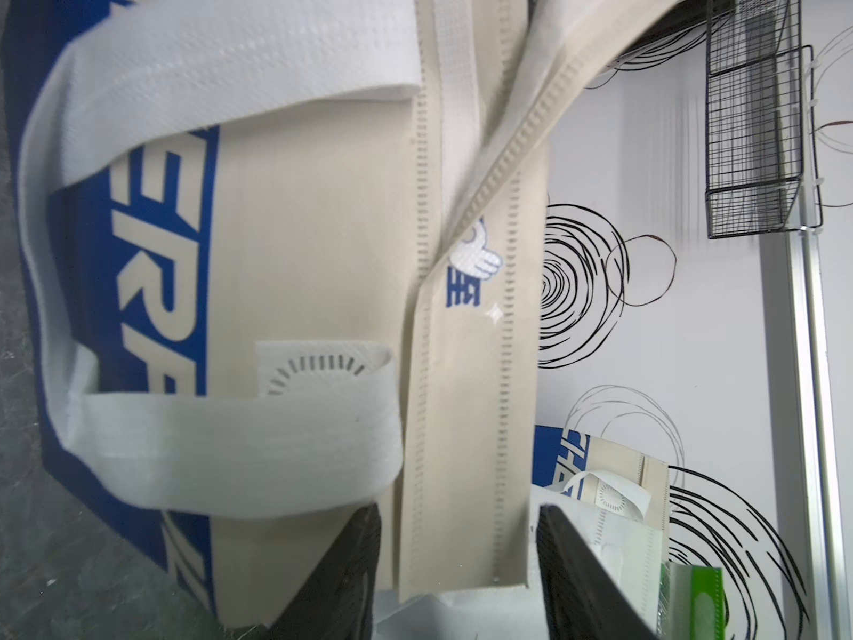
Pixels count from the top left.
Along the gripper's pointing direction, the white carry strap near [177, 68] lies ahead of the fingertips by 3.3 centimetres.
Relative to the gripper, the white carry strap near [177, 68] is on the left.
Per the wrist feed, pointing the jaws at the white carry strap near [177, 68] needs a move up.
